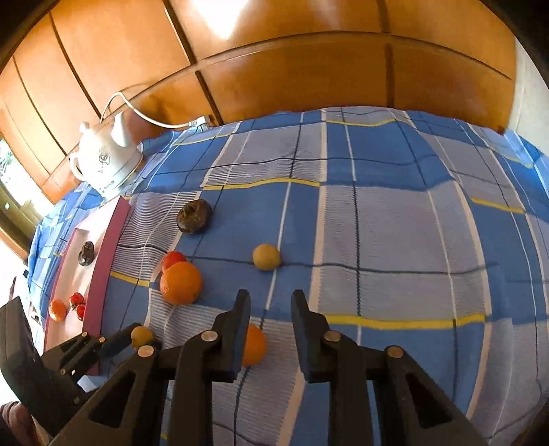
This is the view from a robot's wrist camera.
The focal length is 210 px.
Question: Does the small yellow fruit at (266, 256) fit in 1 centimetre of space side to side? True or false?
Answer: False.

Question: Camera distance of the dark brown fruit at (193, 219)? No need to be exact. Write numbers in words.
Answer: Twenty-three centimetres.

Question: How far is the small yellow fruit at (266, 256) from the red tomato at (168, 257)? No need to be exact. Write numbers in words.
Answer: Eleven centimetres.

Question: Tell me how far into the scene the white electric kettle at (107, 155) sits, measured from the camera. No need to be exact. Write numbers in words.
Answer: Thirty-two centimetres.

